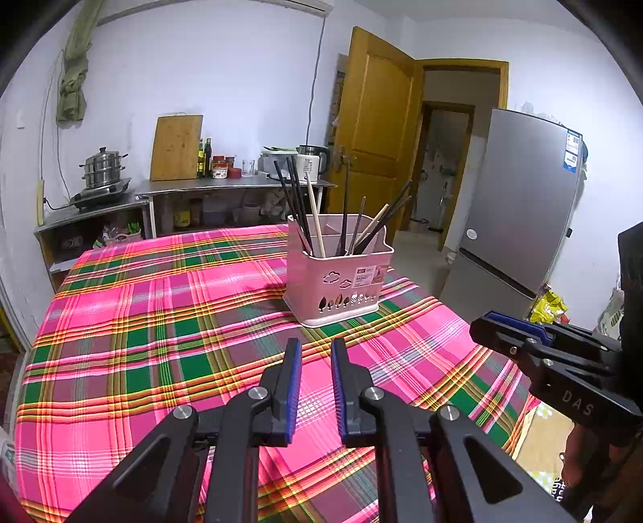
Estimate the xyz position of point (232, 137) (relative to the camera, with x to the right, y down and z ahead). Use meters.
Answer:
(-0.589, -0.983, 1.410)

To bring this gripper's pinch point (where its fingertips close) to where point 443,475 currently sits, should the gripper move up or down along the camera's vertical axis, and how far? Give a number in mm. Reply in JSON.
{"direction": "down", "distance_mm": 20}

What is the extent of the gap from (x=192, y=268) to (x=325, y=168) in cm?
121.1

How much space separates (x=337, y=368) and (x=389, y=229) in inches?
86.34

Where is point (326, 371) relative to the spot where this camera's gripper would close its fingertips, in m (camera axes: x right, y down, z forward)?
(0.009, 0.076, 0.160)

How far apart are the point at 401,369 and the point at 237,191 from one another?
5.237ft

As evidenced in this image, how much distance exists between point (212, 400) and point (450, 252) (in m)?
3.205

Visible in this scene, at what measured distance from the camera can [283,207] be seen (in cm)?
172.8

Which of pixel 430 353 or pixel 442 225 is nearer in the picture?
pixel 430 353

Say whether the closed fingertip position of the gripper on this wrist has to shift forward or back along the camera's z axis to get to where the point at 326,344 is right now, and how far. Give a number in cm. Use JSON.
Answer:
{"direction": "forward", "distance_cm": 19.9}

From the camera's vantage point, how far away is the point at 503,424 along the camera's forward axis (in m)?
0.220

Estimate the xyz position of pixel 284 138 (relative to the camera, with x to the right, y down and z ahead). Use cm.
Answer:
(-25.1, -105.7, 160.4)

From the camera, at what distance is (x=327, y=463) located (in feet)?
0.619

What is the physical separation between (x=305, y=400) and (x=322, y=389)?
26 millimetres

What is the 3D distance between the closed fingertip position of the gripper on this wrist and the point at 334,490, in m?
0.158

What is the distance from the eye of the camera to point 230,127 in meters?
1.368

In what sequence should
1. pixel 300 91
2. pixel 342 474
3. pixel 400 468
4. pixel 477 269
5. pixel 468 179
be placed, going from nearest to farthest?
pixel 400 468 < pixel 342 474 < pixel 477 269 < pixel 300 91 < pixel 468 179

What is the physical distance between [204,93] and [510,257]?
1.995 meters

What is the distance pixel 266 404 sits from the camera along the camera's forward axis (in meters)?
0.075

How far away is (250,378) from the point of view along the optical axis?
0.869 ft

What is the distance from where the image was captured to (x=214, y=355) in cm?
28.4

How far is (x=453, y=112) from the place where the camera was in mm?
2412

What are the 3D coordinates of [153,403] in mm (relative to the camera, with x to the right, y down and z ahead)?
(-182, 135, 203)

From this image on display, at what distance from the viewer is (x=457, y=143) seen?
2.743 metres

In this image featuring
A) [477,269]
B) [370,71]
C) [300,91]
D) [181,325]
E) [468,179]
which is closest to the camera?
[181,325]

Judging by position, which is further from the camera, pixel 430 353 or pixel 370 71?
pixel 370 71

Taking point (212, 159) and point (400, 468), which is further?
point (212, 159)
